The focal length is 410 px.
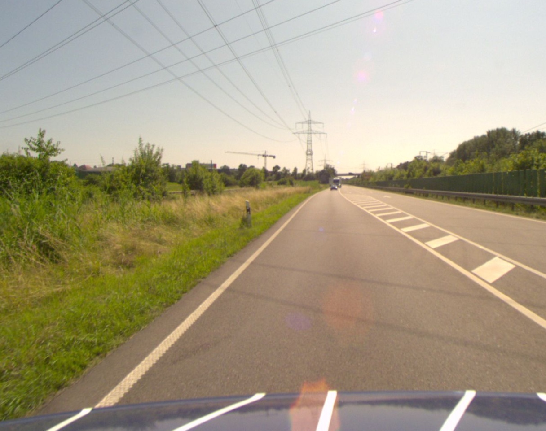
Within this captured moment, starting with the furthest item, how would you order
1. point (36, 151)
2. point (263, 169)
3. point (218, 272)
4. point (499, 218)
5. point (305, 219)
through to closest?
point (263, 169)
point (36, 151)
point (305, 219)
point (499, 218)
point (218, 272)

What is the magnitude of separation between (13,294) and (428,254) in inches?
303

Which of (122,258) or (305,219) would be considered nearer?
(122,258)

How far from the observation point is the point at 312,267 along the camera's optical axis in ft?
26.9

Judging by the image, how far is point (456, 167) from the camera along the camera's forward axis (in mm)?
37438

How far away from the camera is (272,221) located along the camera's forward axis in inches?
671

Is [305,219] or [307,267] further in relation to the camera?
[305,219]

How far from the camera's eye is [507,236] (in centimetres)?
1067

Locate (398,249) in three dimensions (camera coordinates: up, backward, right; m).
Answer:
(-0.81, -9.45, 3.02)

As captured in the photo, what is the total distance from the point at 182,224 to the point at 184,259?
6.06 metres

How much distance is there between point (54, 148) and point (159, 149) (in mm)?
12284

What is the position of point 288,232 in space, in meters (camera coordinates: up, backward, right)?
(-0.55, -14.12, 0.66)

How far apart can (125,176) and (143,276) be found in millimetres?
22079

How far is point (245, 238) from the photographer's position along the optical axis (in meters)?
12.4

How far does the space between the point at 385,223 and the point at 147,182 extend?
20655 millimetres

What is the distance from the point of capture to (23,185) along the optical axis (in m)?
19.4

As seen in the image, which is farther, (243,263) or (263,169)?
(263,169)

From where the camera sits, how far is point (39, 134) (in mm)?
21600

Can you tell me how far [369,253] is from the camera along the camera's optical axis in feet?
30.3

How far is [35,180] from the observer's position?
2001cm

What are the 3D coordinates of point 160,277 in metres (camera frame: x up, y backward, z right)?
(-1.01, -7.25, -1.78)

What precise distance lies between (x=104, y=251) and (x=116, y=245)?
1321 mm

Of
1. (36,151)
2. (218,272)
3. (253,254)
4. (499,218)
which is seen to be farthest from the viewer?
(36,151)
